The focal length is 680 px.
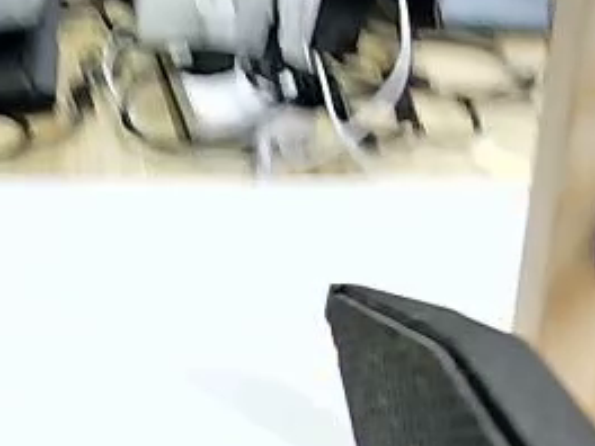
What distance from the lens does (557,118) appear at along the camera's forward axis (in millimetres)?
168

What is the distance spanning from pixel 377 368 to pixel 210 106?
0.452 meters

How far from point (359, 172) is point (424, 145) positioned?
8.3 centimetres

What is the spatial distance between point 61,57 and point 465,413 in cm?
60.5

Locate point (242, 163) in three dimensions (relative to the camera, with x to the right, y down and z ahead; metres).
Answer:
(-0.039, -0.042, 0.486)

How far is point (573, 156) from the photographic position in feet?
0.551

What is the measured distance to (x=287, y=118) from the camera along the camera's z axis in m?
0.512

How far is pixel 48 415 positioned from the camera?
0.273 meters

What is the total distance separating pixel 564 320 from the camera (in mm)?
173

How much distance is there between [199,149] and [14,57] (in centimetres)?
19.0

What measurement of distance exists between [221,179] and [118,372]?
0.201m

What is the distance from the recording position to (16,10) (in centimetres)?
52.0

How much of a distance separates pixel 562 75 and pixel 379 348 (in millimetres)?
101

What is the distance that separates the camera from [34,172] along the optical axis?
0.445 m

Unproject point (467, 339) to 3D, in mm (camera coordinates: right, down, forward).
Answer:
(17, 12, 75)

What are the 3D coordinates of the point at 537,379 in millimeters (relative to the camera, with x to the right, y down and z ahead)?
(22, 15, 72)

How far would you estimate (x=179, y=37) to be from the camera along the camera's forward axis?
21.34 inches

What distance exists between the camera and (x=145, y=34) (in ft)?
1.782
